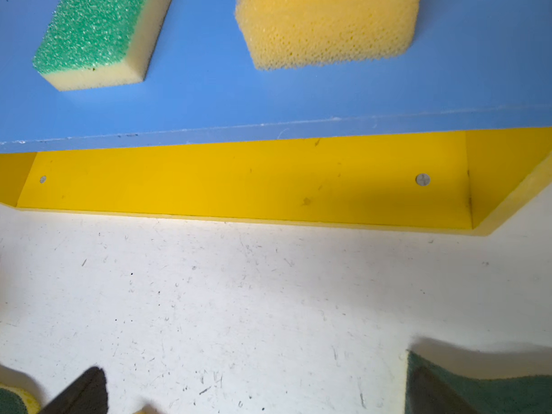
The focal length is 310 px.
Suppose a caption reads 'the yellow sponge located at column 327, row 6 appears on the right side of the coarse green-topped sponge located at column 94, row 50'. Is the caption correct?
Yes
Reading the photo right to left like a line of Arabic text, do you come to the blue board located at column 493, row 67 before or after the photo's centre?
Before
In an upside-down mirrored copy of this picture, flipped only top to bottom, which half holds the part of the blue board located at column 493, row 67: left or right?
Right
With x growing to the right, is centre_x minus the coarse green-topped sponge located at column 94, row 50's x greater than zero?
Yes
